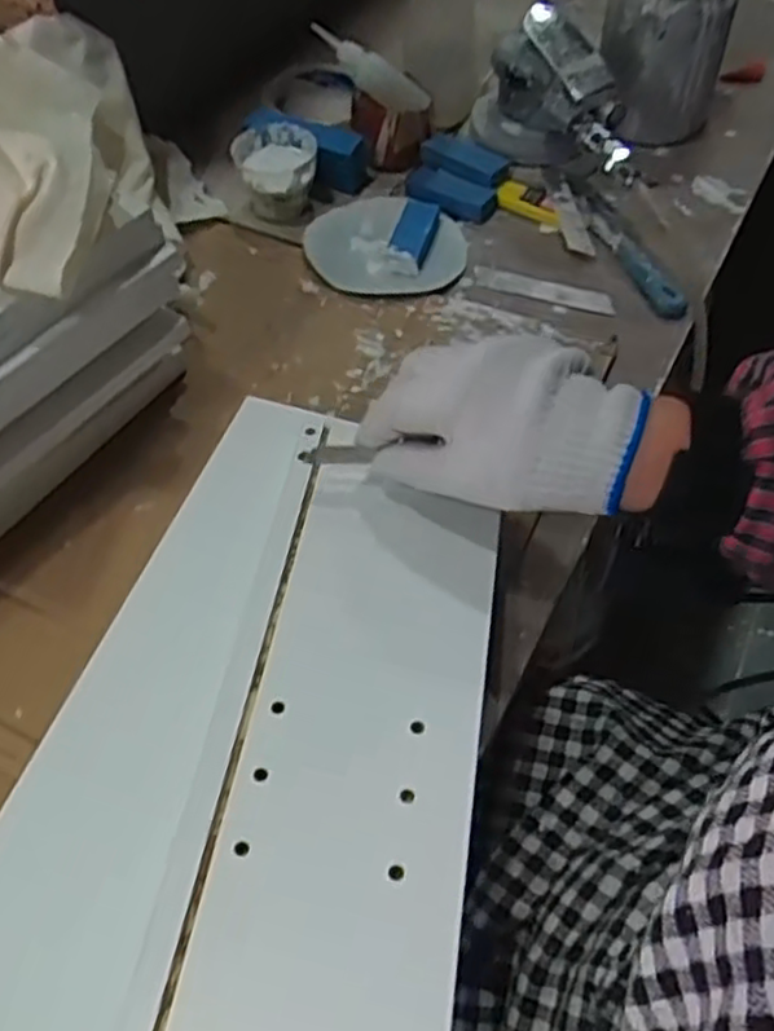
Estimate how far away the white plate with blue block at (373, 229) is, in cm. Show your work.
Opposite edges: (301, 245), (467, 245)
Real size ≈ 12.0 cm
Size in pixels = 467 - 301 = 166 px
Focal length ≈ 880 px
Distance = focal length · real size / size in pixels = 880 · 12.0 / 166 = 63.6 cm
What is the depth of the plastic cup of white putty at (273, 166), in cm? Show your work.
Opposite edges: (281, 121), (281, 224)
Real size ≈ 7.6 cm
Size in pixels = 224 - 121 = 103 px
Distance = focal length · real size / size in pixels = 880 · 7.6 / 103 = 64.9 cm
